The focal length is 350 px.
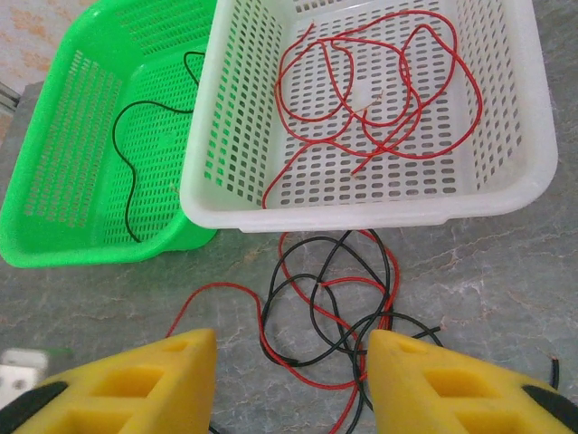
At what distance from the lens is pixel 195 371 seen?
0.248 ft

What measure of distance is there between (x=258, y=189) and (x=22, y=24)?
20.00 inches

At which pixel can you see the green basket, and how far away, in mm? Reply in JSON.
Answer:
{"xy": [53, 180], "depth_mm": 436}

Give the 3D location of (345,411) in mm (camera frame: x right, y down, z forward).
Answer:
(46, 159, 288)

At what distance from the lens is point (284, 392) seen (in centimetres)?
31.2

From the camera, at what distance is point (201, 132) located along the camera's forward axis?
312mm

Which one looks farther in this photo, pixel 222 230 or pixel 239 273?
pixel 222 230

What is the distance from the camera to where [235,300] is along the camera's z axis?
1.182 feet

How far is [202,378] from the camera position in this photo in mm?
80

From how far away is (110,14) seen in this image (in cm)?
48.3

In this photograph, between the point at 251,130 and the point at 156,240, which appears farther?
the point at 251,130

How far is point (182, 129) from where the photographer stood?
0.47m

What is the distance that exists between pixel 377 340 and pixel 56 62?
1.818 feet

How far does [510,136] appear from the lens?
23.6 centimetres

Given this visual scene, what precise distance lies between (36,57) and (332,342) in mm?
688

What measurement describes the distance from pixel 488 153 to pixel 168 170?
35.6 centimetres

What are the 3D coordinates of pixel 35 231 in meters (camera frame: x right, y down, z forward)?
(-0.290, 0.017, 0.405)

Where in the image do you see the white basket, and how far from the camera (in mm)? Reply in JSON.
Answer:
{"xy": [361, 212], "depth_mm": 230}

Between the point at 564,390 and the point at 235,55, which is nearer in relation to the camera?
the point at 564,390
